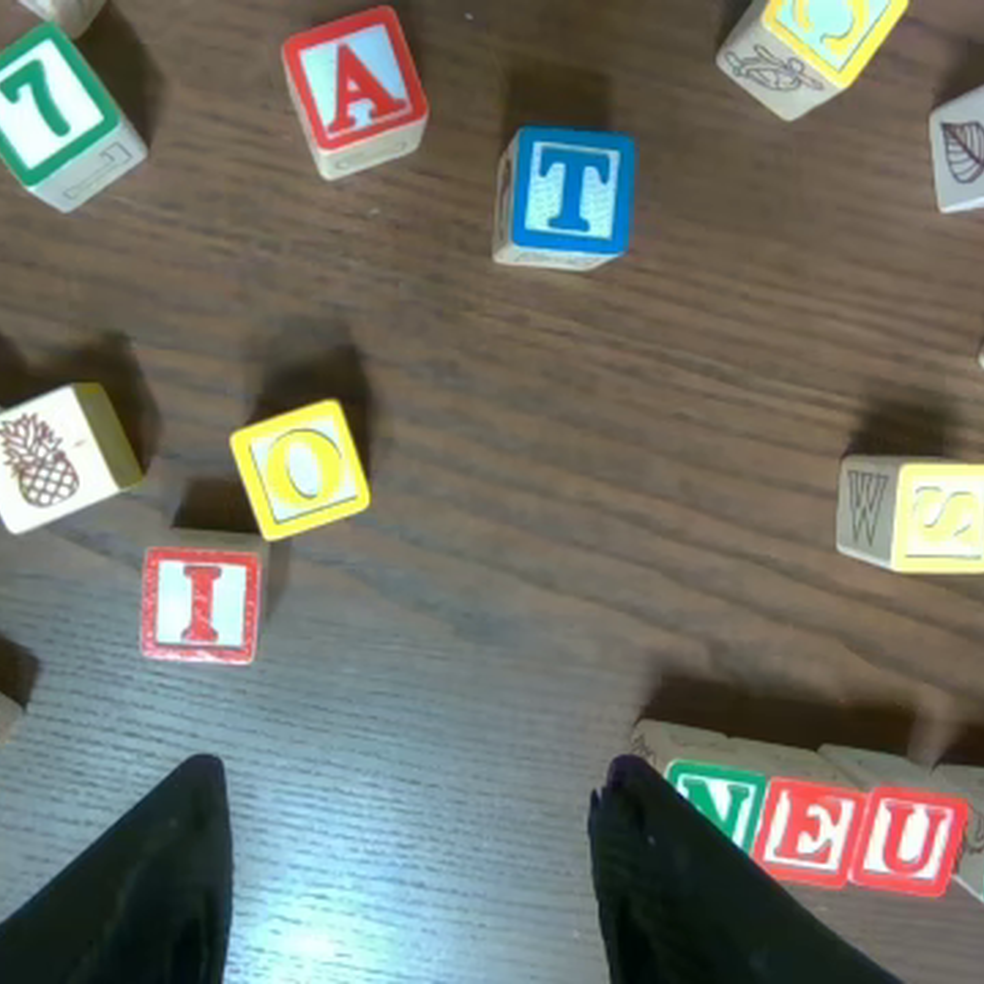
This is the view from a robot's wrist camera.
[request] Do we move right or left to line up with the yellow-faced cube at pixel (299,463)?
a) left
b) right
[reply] a)
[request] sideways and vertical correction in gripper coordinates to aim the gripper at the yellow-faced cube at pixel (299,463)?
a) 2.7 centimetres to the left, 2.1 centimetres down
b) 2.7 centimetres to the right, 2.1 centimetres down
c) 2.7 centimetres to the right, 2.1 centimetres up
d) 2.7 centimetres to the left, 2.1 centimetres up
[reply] a)
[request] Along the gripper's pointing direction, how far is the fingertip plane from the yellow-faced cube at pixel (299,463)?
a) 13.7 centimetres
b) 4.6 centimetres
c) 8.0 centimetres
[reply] a)
